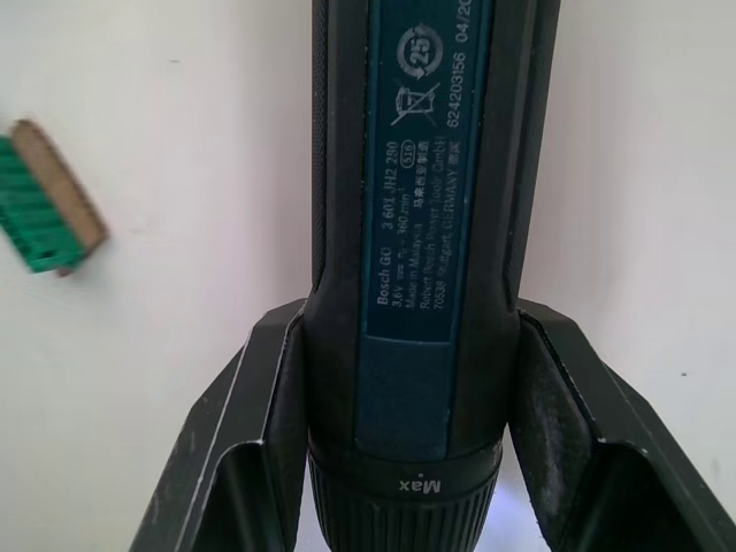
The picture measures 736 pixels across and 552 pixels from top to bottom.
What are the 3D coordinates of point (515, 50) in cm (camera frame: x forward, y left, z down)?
(6.0, -2.0, -3.0)

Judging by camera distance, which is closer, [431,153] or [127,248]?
[431,153]

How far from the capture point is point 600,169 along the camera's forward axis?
0.312ft

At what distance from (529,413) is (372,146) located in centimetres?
5.0

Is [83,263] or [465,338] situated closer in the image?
[465,338]

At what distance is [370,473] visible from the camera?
3.02 inches

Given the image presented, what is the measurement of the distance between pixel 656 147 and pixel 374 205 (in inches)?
2.62

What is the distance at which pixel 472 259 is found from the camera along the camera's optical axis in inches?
2.56

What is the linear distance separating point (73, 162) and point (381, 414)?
12.1 centimetres

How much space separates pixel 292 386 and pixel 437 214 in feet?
0.112

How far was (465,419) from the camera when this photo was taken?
73 mm

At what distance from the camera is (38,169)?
0.134 metres

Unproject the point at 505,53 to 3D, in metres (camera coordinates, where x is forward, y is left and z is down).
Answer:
(0.060, -0.018, -0.030)

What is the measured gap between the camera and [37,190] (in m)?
0.134

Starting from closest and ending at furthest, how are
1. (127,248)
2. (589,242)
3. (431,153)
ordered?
(431,153) < (589,242) < (127,248)

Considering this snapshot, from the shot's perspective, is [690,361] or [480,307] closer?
[480,307]

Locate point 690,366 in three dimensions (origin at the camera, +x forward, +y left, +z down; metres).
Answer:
(0.105, -0.075, 0.021)

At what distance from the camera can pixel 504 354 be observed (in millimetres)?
73

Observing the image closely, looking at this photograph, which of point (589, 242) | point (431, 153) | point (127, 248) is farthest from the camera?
point (127, 248)

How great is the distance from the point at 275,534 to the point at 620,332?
3.40 inches

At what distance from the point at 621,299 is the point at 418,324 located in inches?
2.45

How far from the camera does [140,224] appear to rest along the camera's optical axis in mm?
131

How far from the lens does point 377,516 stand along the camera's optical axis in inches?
3.12
